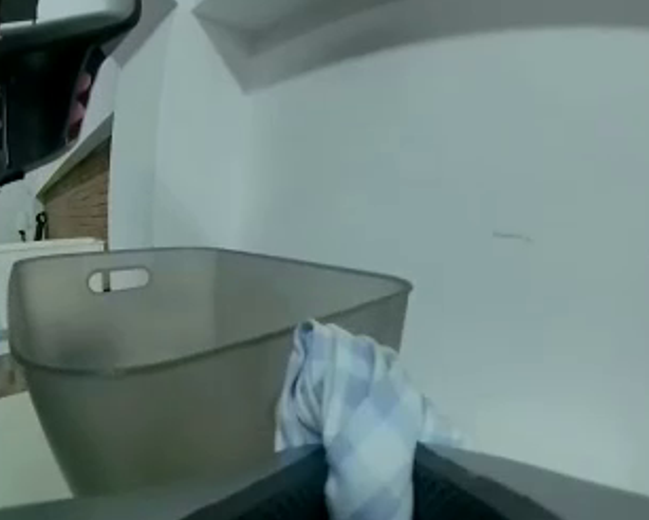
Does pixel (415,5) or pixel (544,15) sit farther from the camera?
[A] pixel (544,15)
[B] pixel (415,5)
B
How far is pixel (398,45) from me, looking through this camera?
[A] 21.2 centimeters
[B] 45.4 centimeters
B
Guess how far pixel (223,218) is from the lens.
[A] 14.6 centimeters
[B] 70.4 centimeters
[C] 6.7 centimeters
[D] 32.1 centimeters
B
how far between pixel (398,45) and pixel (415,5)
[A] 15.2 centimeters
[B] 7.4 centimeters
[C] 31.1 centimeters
B
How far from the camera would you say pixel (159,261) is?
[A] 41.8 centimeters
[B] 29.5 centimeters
A
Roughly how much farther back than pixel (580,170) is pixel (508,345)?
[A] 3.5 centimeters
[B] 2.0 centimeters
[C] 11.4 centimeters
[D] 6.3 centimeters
D
